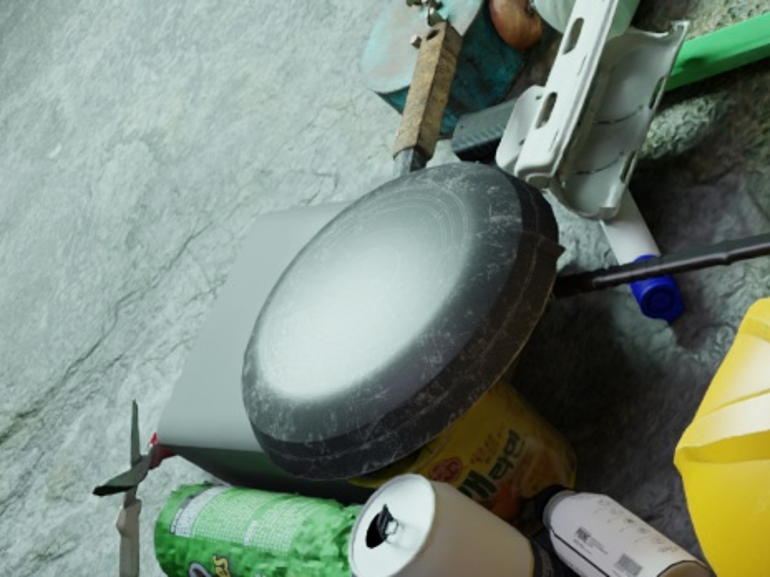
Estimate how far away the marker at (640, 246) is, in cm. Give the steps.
Edge pixels: (620, 202), (678, 318)
Real size parallel to the image plane ~ 7.5 cm
Apparent size = sqrt((678 - 620)**2 + (318 - 202)**2) = 130 px
Focal length ~ 1520 px
Depth = focal length * real size / apparent size = 1520 * 7.5 / 130 = 87.7 cm
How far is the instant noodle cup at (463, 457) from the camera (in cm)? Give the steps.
Edge pixels: (357, 484), (510, 384)
Real size parallel to the image plane ~ 9.8 cm
Apparent size = sqrt((510 - 357)**2 + (484 - 384)**2) = 183 px
Depth = focal length * real size / apparent size = 1520 * 9.8 / 183 = 81.4 cm
